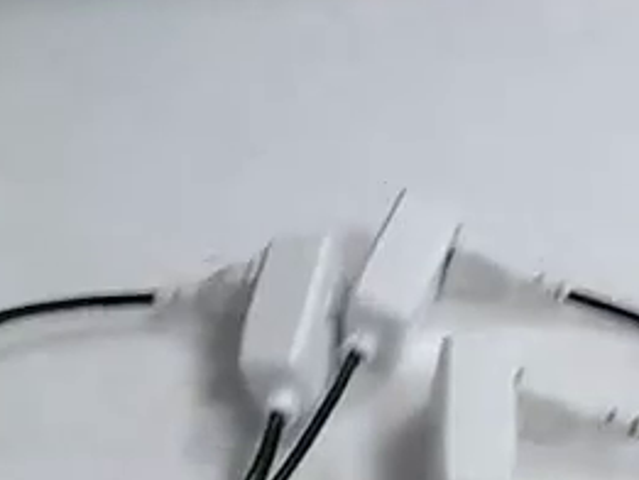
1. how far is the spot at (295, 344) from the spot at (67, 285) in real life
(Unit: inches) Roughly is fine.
around 4 in
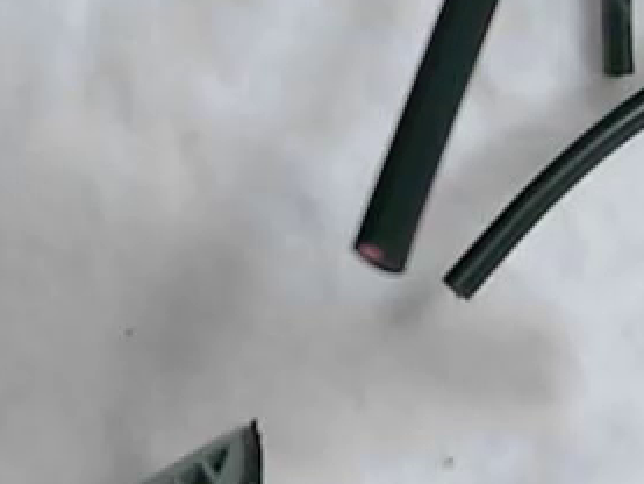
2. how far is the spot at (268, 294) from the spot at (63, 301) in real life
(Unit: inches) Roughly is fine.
around 1 in
